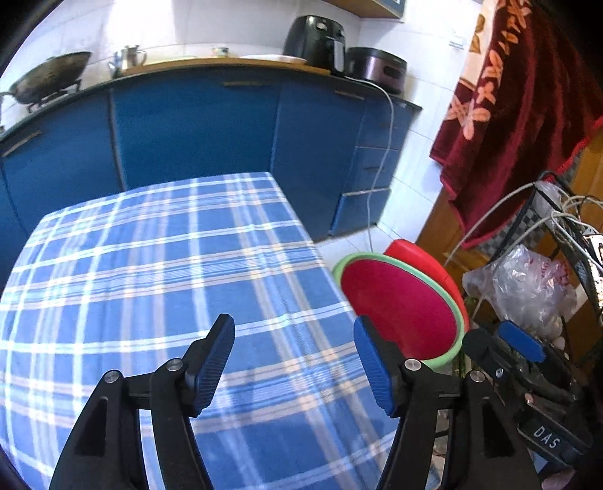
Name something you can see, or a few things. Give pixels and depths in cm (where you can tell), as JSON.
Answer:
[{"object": "blue checked tablecloth", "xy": [151, 271], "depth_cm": 24.4}, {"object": "red towel", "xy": [520, 94]}]

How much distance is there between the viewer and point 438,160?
821mm

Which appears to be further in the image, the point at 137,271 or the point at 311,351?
the point at 137,271

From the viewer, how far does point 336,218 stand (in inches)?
44.49

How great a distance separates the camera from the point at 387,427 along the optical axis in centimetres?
15.8

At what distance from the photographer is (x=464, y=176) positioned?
1.996 ft

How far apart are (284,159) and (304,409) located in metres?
0.74

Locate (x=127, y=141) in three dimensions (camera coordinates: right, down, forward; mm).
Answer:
(-422, -290, 416)

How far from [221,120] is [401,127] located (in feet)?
2.88

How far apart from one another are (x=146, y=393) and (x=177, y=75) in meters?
0.63

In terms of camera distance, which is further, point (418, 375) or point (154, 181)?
point (154, 181)

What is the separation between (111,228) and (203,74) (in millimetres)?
434

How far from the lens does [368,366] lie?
8.9 centimetres

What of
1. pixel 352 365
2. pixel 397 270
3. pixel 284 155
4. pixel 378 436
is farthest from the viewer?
pixel 284 155

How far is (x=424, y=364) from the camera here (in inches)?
2.85

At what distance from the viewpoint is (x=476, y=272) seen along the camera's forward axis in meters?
0.44

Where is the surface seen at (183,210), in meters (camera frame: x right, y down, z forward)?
(-0.181, -0.075, 0.338)

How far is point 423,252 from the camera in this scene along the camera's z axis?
1.528ft
